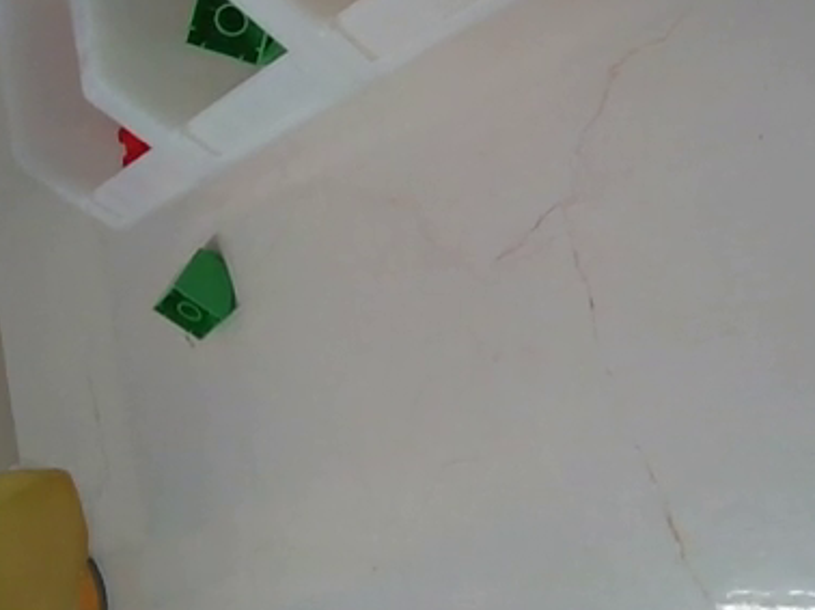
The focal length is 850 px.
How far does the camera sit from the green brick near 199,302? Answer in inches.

About 17.0 in.

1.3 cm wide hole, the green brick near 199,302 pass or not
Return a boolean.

False

